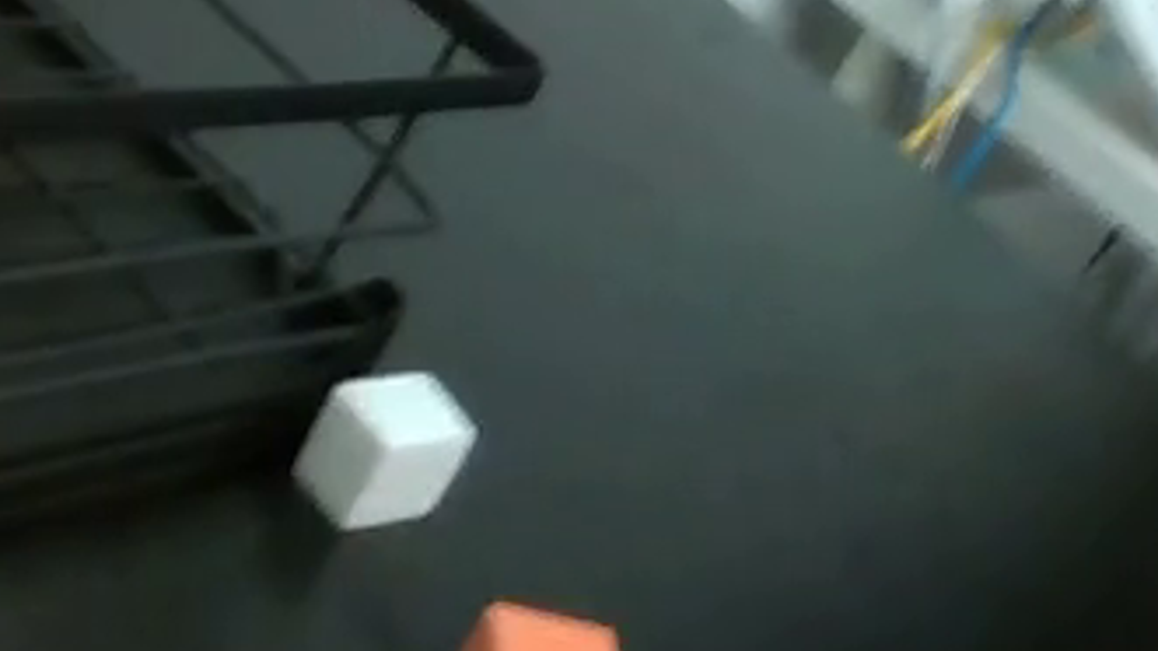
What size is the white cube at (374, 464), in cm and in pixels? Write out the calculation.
Real size ≈ 5.4 cm
Edges: (336, 526), (431, 374)
Apparent size = √((431 − 336)² + (526 − 374)²) = 179 px
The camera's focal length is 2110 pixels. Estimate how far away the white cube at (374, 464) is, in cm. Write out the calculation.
Depth = focal length × real size / apparent size = 2110 × 5.4 / 179 = 63.7 cm
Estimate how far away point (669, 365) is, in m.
0.787
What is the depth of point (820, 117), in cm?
108.0
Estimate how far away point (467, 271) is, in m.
0.773
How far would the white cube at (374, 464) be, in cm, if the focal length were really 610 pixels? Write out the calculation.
Depth = focal length × real size / apparent size = 610 × 5.4 / 179 = 18.4 cm
